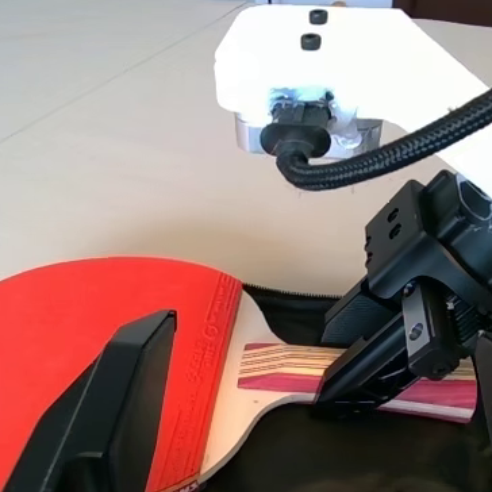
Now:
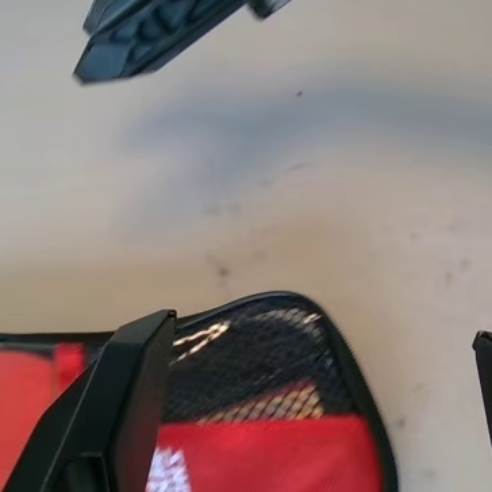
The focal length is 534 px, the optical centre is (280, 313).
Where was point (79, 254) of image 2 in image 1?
[255, 213]
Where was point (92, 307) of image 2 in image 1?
[258, 256]
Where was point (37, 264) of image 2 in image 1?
[217, 213]
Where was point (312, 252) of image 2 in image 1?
hidden
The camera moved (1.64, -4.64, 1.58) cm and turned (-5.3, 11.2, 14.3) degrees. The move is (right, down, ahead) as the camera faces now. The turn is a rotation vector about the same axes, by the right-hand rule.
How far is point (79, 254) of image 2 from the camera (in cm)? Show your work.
Same point in image 1: (255, 213)
Lens distortion: small
With the camera's turn undone = (255, 213) rotated by (5.3, -11.2, -14.3) degrees = (115, 180)
Shift in y = 180 − 254 = -74 px
Pixels from centre = 180 − 313 = -133 px
Depth = (focal length × move down − pixels from centre × move ahead) / shift = (534 × (-4.64) − (-133) × 1.58) / (-74) = (-2477.76 − (-210.14)) / (-74) = -2267.62 / (-74) = 30.6 cm
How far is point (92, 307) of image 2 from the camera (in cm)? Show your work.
Same point in image 1: (258, 256)
Lens distortion: small
With the camera's turn undone = (258, 256) rotated by (5.3, -11.2, -14.3) degrees = (131, 224)
Shift in y = 224 − 307 = -83 px
Pixels from centre = 224 − 313 = -89 px
Depth = (focal length × move down − pixels from centre × move ahead) / shift = (534 × (-4.64) − (-89) × 1.58) / (-83) = (-2477.76 − (-140.62)) / (-83) = -2337.14 / (-83) = 28.2 cm
